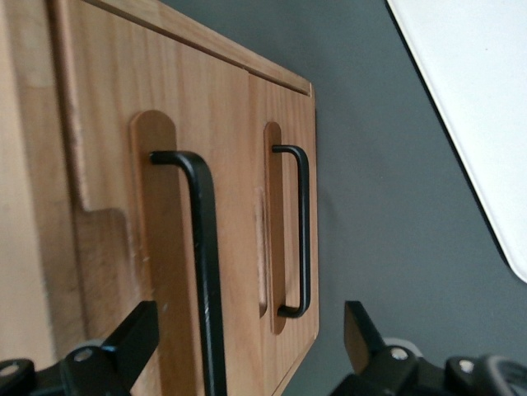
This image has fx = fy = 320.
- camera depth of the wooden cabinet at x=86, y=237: 131 mm
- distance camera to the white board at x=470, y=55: 320 mm
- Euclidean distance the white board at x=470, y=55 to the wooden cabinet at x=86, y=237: 377 mm
